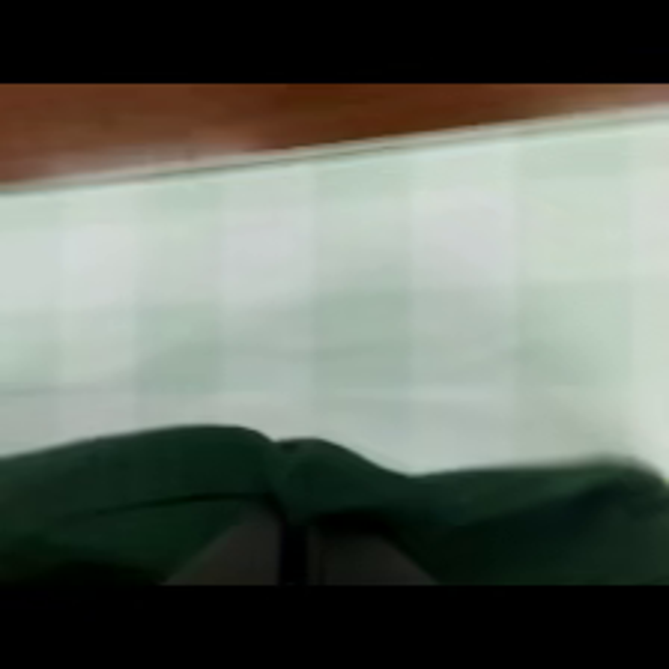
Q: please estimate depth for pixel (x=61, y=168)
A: 308 mm
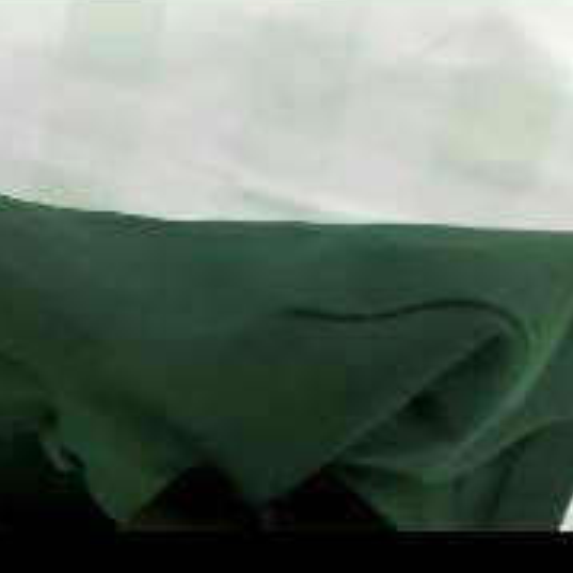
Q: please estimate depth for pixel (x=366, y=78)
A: 291 mm
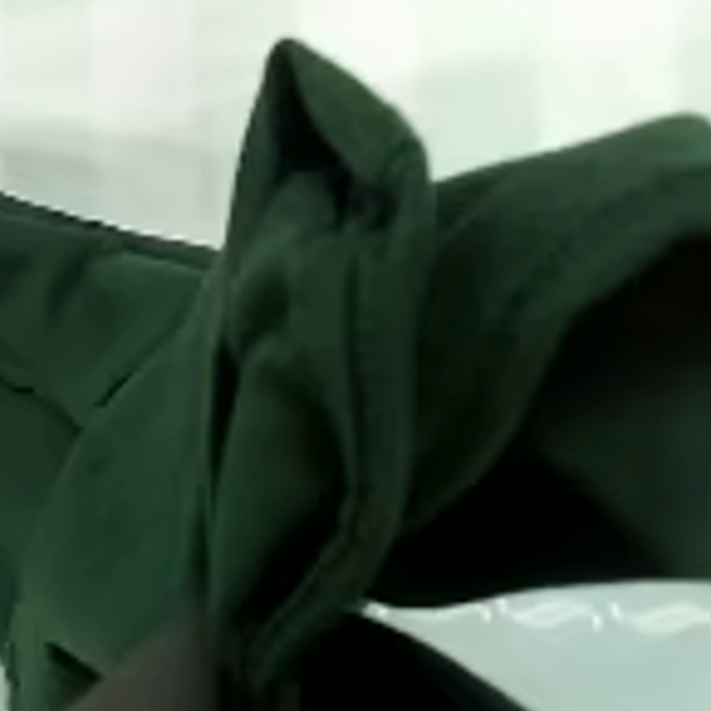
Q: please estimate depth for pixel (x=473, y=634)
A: 371 mm
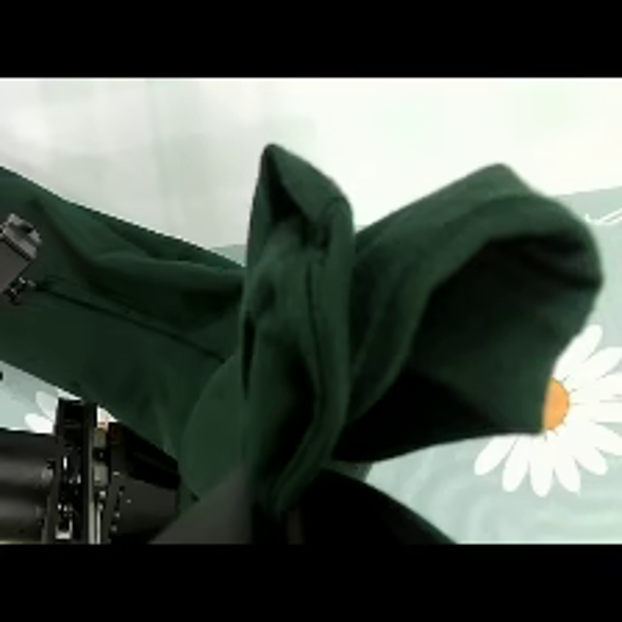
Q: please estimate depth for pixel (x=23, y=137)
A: 475 mm
